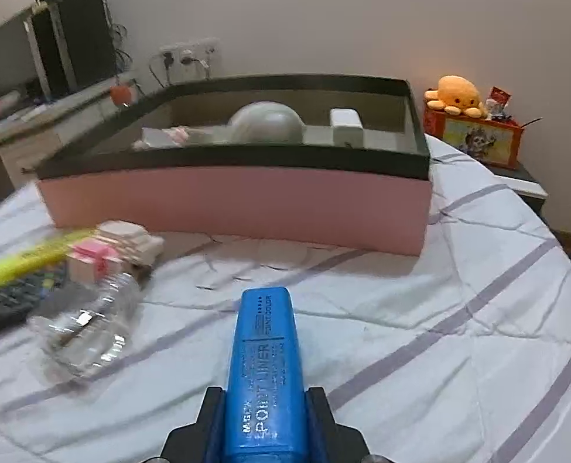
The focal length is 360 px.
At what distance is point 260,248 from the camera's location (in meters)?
0.206

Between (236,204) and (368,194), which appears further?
(236,204)

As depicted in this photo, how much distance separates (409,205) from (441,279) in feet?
0.136

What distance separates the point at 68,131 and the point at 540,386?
1.214 metres

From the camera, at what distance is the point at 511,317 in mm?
149

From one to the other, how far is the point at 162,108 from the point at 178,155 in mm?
239

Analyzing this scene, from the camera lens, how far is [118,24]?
118.2 centimetres

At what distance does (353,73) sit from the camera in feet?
3.971

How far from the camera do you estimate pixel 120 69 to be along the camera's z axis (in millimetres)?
1278

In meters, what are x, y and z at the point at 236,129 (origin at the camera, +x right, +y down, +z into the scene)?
(-0.028, -0.061, 0.206)

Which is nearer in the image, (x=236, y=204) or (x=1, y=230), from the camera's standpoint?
(x=236, y=204)

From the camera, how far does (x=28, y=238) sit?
0.827 ft

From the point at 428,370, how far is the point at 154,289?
0.142 meters

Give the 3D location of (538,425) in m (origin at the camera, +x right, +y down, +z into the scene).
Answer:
(0.102, 0.068, 0.100)

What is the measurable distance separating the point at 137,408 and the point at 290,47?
1.308m

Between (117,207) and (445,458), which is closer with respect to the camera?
(445,458)

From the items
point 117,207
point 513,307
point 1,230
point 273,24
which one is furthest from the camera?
point 273,24

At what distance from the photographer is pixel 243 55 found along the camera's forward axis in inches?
48.44

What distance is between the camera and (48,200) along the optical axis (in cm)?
24.7

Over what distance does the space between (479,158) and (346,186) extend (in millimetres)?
1114

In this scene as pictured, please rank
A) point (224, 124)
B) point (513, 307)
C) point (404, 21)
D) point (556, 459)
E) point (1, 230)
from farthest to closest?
point (404, 21) > point (224, 124) > point (1, 230) > point (513, 307) > point (556, 459)

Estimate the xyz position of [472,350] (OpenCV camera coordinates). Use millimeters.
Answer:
(82, 47, 135)

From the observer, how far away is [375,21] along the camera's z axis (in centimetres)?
108.6
